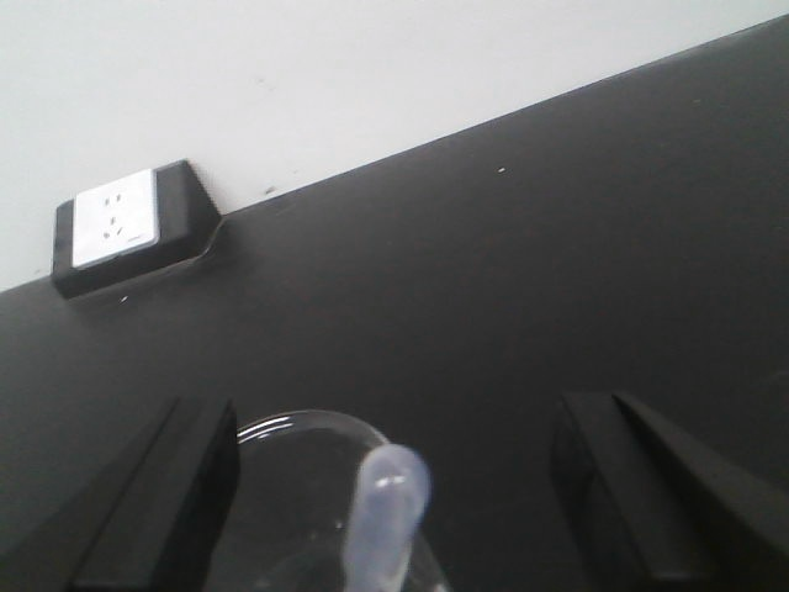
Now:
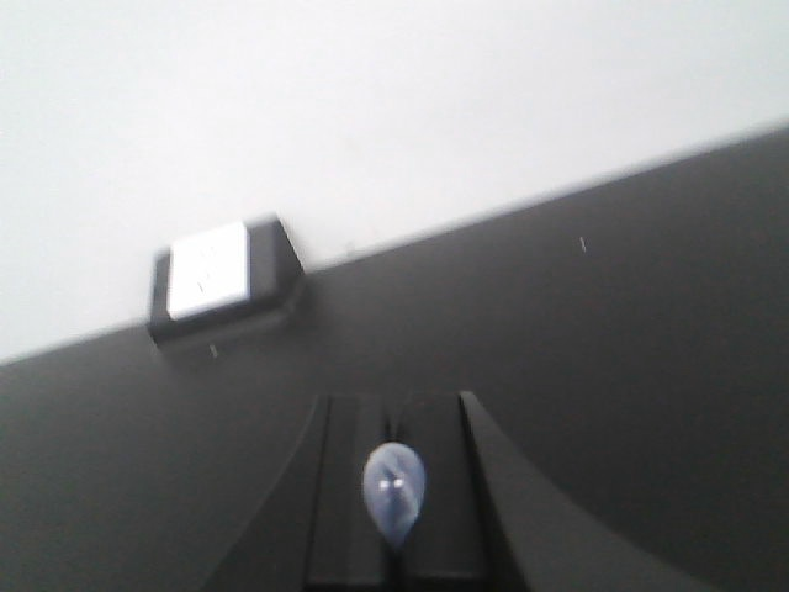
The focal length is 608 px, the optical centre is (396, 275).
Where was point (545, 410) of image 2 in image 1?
[460, 330]
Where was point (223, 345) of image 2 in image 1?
[135, 294]
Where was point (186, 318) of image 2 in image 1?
[92, 268]
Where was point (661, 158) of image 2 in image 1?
[579, 80]
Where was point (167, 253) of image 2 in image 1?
[69, 204]
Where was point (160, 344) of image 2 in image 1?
[67, 295]
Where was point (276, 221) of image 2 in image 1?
[184, 162]
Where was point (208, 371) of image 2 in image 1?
[118, 321]
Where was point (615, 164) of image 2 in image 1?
[535, 88]
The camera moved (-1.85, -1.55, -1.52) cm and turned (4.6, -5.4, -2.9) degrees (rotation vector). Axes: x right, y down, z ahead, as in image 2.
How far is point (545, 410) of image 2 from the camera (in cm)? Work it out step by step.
Same point in image 1: (460, 330)
Lens distortion: small
With the camera's turn undone = (460, 330) rotated by (-4.6, 5.4, 2.9) degrees = (516, 386)
Parallax in x = 516 - 545 = -29 px
Pixels from centre = 516 - 396 = 120 px
Depth = (focal length · move right - pixels from centre · move ahead) / parallax = (608 · (-1.85) - 120 · (-1.52)) / (-29) = (-1124.8 - (-182.4)) / (-29) = -942.4 / (-29) = 32.5 cm
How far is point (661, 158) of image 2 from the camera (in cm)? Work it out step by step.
Same point in image 1: (579, 80)
Lens distortion: small
With the camera's turn undone = (579, 80) rotated by (-4.6, 5.4, 2.9) degrees = (647, 138)
Parallax in y = 138 - 158 = -20 px
Pixels from centre = 138 - 275 = -137 px
Depth = (focal length · move down - pixels from centre · move ahead) / parallax = (608 · (-1.55) - (-137) · (-1.52)) / (-20) = (-942.4 - 208.24) / (-20) = -1150.64 / (-20) = 57.5 cm
